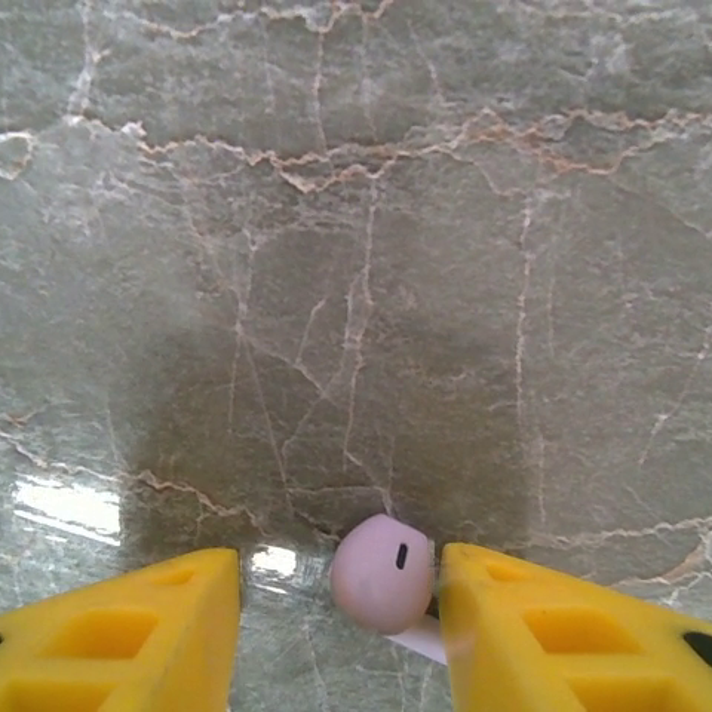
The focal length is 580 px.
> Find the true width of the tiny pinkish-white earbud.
1.6 cm.
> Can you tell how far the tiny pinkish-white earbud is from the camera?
8.3 cm.
